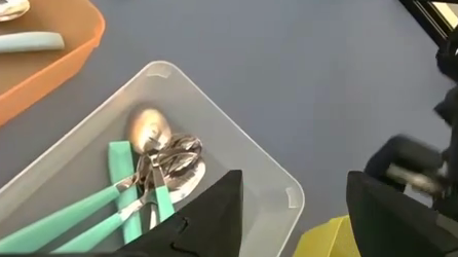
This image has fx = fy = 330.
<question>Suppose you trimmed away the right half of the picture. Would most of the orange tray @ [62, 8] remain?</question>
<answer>yes</answer>
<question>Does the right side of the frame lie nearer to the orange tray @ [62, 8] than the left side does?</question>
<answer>no</answer>
